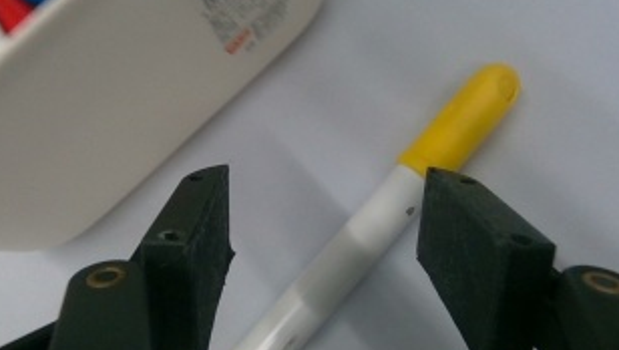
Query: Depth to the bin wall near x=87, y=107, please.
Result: 10.9 cm
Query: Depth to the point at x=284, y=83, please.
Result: 16.8 cm
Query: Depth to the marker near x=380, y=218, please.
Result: 13.5 cm
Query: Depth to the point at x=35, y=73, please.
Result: 9.1 cm
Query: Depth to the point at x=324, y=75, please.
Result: 16.6 cm
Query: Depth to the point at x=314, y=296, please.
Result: 13.2 cm
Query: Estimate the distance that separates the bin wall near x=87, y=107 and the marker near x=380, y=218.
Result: 8.8 cm
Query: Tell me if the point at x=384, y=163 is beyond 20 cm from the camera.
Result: no
